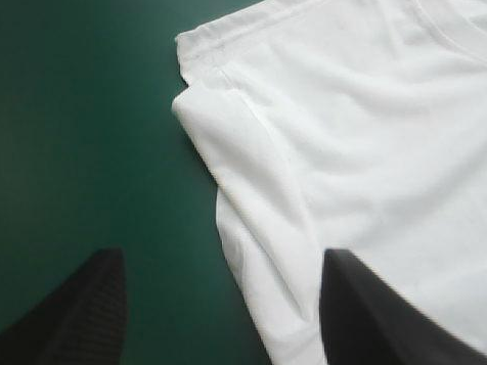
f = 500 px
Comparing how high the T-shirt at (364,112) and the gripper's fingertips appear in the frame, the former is higher.
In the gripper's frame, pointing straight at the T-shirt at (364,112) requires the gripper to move down.
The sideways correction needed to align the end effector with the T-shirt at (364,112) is 0.10 m right.
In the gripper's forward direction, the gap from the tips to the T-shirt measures 0.25 m.
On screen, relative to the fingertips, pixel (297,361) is lower.
